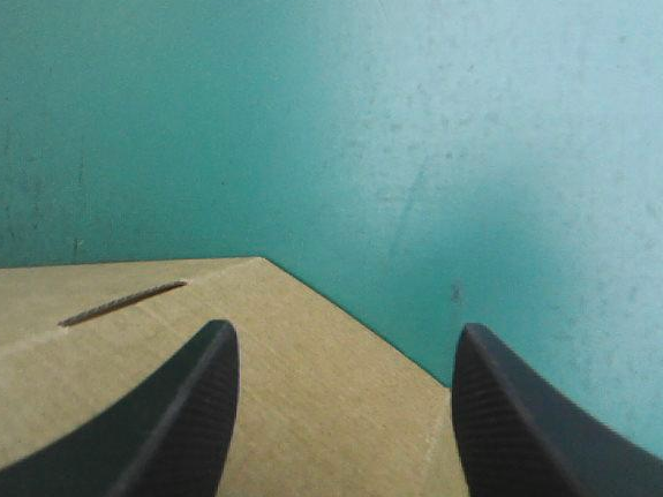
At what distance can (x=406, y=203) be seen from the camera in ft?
0.804

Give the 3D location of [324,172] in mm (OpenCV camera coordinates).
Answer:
(-3, -34, 254)

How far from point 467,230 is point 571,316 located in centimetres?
5.3

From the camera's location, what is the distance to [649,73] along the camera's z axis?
21.3cm

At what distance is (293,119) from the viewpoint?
25.6 cm

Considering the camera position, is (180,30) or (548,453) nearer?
(548,453)

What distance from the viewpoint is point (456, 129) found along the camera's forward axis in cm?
23.6

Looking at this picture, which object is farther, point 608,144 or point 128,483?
point 608,144

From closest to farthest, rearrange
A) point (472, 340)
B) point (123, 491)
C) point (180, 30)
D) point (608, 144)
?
point (123, 491) < point (472, 340) < point (608, 144) < point (180, 30)

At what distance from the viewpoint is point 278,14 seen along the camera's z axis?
0.253 meters

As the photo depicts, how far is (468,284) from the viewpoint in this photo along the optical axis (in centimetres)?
24.1

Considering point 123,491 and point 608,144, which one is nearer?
point 123,491

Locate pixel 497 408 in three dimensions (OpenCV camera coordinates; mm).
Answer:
(27, 26, 95)

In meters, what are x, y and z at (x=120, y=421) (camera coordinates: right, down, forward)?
(-0.029, 0.024, 0.082)

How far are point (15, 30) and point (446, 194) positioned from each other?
23.7 centimetres

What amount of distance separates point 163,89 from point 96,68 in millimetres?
39

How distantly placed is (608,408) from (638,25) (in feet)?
0.490

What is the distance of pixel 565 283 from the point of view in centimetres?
23.0

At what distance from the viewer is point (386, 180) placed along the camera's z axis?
247 millimetres

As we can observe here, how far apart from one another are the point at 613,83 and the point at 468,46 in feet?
0.189

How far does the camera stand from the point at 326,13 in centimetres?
24.6

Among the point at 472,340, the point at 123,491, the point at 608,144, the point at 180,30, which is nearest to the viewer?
the point at 123,491

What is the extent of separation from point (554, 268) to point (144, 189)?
0.631 ft
